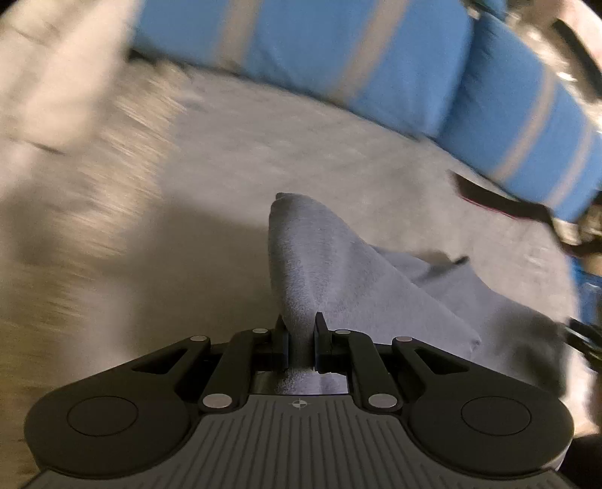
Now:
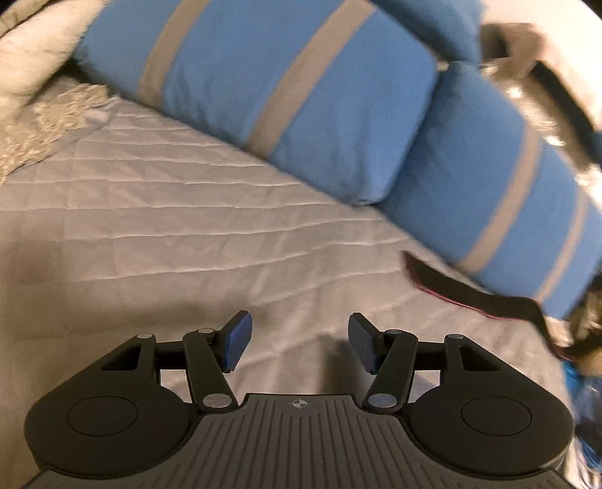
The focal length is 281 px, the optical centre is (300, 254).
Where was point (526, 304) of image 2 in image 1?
[541, 210]
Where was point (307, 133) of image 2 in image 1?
[379, 89]
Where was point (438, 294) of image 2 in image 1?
[478, 204]
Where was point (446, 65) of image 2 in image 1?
[477, 13]
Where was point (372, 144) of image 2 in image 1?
[427, 95]
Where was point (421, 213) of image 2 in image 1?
[463, 141]
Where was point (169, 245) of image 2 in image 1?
[324, 201]
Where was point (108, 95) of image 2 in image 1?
[185, 73]
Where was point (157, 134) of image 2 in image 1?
[255, 103]
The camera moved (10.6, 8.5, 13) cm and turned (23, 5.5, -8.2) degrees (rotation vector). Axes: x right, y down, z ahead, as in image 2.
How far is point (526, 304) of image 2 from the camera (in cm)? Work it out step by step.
In image 1: (541, 210)
Lens distortion: too large to triangulate
Depth ≈ 39.6 cm
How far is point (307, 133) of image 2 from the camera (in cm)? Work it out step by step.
In image 1: (379, 89)
Lens distortion: too large to triangulate
Depth ≈ 35.5 cm
